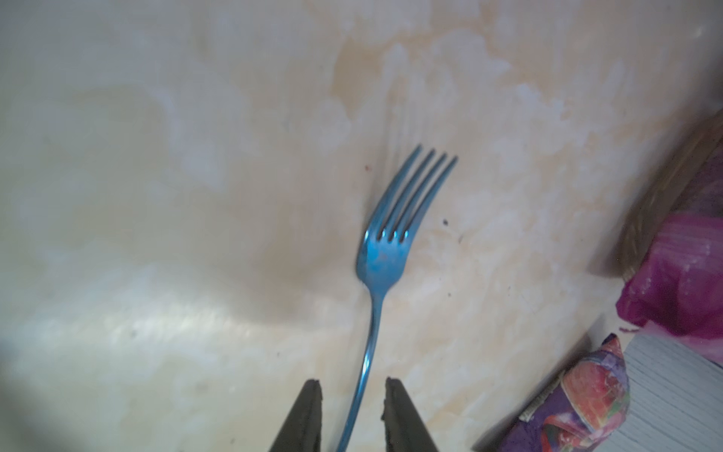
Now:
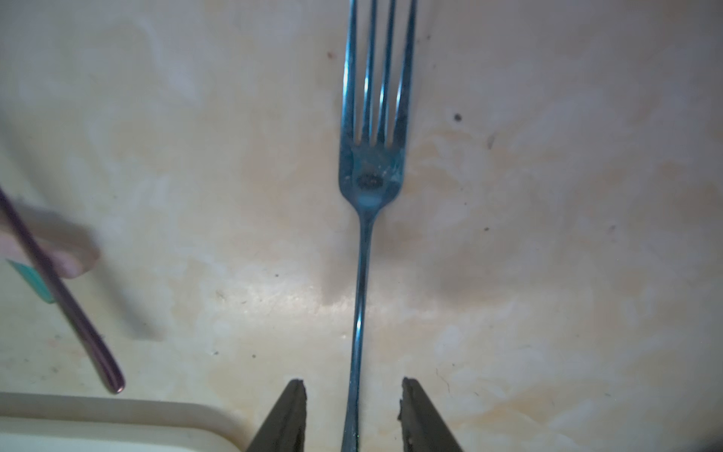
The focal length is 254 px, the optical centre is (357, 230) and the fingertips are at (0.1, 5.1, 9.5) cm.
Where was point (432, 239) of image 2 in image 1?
[416, 304]
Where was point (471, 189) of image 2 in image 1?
[445, 269]
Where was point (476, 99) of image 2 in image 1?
[457, 212]
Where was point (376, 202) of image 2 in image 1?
[385, 282]
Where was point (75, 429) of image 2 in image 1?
out of view
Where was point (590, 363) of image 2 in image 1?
[488, 369]
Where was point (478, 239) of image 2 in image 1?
[443, 301]
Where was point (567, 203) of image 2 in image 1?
[492, 275]
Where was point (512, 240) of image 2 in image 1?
[462, 300]
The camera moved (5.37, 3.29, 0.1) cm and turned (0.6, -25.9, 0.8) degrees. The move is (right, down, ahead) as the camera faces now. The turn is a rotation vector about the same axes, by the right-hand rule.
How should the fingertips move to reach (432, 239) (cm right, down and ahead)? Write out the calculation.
In image 1: (416, 304)
Lens distortion: small
With the camera's turn undone = (416, 304) rotated by (-0.6, 25.9, -0.8) degrees = (565, 324)
Disparity in x = 565 − 432 = 133 px
Pixels from centre = 565 − 357 = 208 px
Depth = (focal length × move right − pixels from centre × move ahead) / disparity = (254 × 5.37 − 208 × 0.1) / 133 = (1363.98 − 20.8) / 133 = 1343.18 / 133 = 10.1 cm
Right of the camera = (x − centre x) × depth / focal length = (432 − 357) × 10.1 / 254 = 3.0 cm
Down from the camera = (y − centre y) × depth / focal length = (239 − 230) × 10.1 / 254 = 0.4 cm
Offset = (right, down, depth) − fingertips = (3.0, 0.4, 10.1) − (0.1, 5.1, 9.5) = (2.9, -4.7, 0.6) cm
Between the fingers? no
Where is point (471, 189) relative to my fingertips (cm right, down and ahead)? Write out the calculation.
In image 1: (445, 269)
Lens distortion: small
With the camera's turn undone = (445, 269) rotated by (-0.6, 25.9, -0.8) degrees = (612, 283)
Disparity in x = 612 − 471 = 141 px
Pixels from centre = 612 − 357 = 255 px
Depth = (focal length × move right − pixels from centre × move ahead) / disparity = (254 × 5.37 − 255 × 0.1) / 141 = (1363.98 − 25.5) / 141 = 1338.48 / 141 = 9.5 cm
Right of the camera = (x − centre x) × depth / focal length = (471 − 357) × 9.5 / 254 = 4.3 cm
Down from the camera = (y − centre y) × depth / focal length = (189 − 230) × 9.5 / 254 = -1.5 cm
Offset = (right, down, depth) − fingertips = (4.3, -1.5, 9.5) − (0.1, 5.1, 9.5) = (4.2, -6.6, 0.0) cm
Between the fingers? no
